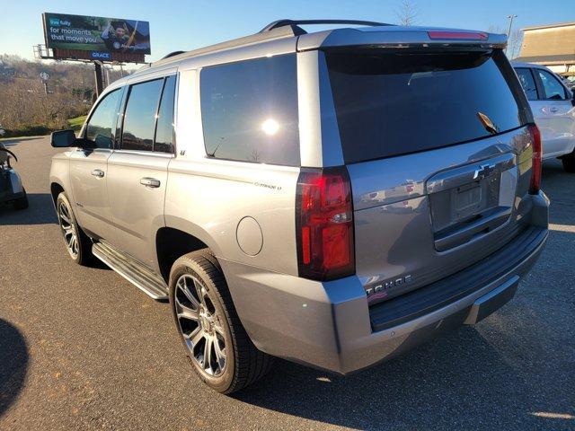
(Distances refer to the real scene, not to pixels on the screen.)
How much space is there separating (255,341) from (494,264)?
1.44 m

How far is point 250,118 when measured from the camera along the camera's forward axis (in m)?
2.28

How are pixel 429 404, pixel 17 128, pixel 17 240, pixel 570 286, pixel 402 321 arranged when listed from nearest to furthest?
pixel 402 321
pixel 429 404
pixel 570 286
pixel 17 240
pixel 17 128

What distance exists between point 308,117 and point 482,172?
3.47 feet

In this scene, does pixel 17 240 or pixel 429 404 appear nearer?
pixel 429 404

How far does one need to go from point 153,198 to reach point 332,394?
5.54 ft

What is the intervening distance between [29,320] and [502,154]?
150 inches

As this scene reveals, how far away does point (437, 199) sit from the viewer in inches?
84.2

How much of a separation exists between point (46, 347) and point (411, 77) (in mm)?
3120

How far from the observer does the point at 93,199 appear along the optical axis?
3955 millimetres

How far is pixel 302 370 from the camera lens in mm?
2855

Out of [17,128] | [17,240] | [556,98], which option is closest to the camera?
[17,240]

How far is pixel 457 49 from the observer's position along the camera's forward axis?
2.39 metres

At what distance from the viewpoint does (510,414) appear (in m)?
2.37

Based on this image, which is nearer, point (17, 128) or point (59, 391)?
point (59, 391)

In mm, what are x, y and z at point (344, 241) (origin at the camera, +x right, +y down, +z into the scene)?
(251, 113, 1918)

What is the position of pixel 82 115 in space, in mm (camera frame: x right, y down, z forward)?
(-22985, -11216, 48875)

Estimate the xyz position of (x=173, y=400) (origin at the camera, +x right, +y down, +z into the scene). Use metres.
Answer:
(-0.68, 1.11, 2.63)

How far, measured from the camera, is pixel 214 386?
2.64 m

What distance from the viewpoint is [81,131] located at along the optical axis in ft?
15.2

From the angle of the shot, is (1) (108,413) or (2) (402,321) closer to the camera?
(2) (402,321)

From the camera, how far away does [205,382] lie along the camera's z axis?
2.72 meters

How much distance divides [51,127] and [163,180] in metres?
39.0
